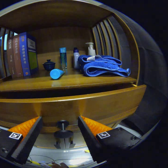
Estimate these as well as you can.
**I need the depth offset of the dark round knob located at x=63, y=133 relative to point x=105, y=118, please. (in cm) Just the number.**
-6.3

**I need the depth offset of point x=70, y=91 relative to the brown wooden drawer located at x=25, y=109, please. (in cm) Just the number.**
6.9

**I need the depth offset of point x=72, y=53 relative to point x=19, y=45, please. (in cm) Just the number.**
25.7

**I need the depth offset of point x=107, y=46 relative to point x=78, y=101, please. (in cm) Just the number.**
23.6

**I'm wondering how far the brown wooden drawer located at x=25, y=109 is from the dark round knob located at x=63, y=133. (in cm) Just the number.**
8.2

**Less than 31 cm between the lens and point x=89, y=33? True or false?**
false

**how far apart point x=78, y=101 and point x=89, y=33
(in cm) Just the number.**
56.8

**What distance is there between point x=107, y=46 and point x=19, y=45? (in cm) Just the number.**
45.0

